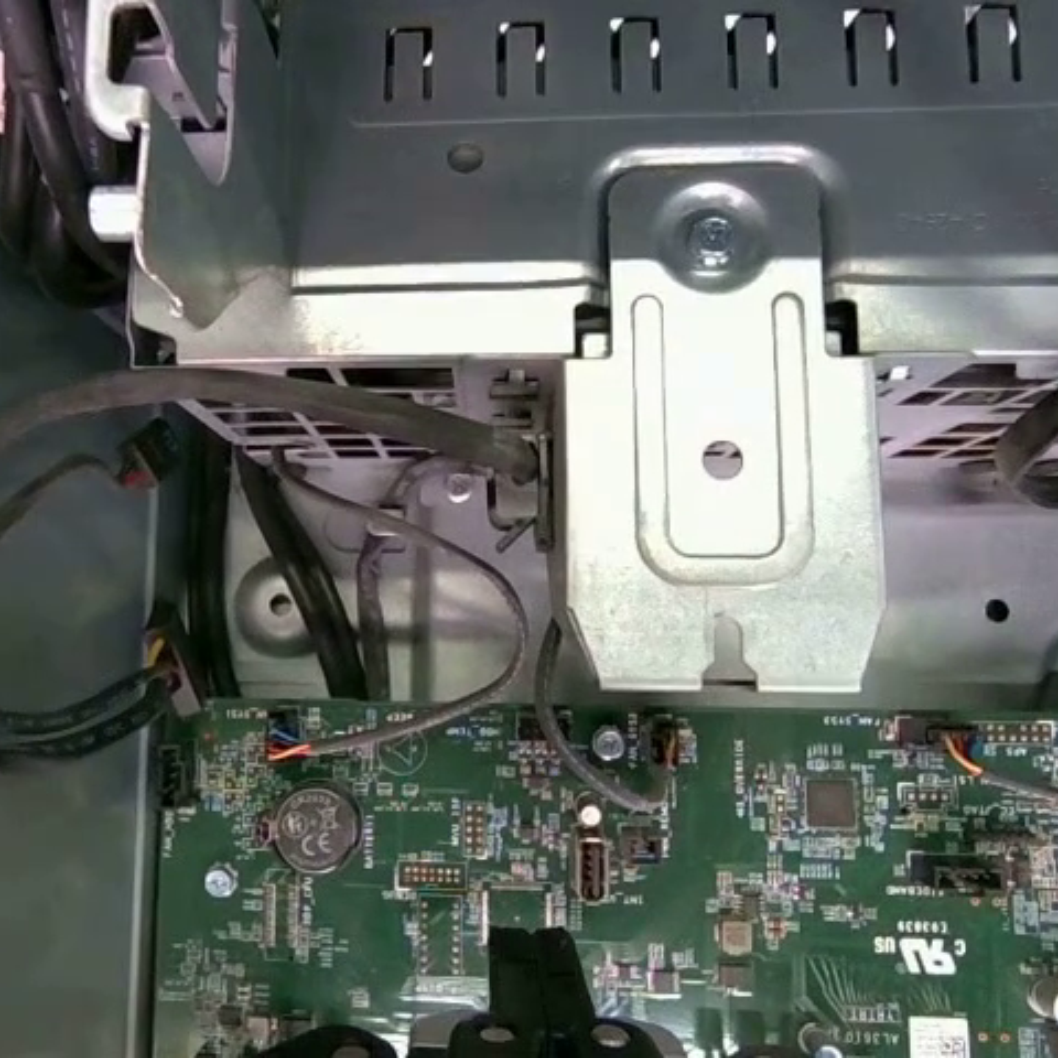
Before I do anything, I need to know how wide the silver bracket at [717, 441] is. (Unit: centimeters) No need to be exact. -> 5 cm
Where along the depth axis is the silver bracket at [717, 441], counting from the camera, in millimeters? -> 136 mm
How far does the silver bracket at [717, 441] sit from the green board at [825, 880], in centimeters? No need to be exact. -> 13 cm
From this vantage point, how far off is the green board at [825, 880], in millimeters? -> 204 mm
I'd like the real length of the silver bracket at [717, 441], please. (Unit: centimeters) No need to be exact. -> 8 cm
